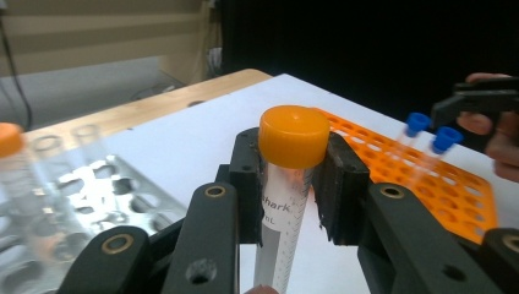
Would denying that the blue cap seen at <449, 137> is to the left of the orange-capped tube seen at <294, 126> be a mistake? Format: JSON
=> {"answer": "no"}
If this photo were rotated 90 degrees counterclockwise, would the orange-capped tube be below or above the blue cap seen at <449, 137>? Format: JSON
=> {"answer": "below"}
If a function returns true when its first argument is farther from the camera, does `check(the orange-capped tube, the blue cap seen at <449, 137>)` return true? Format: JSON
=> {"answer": "no"}
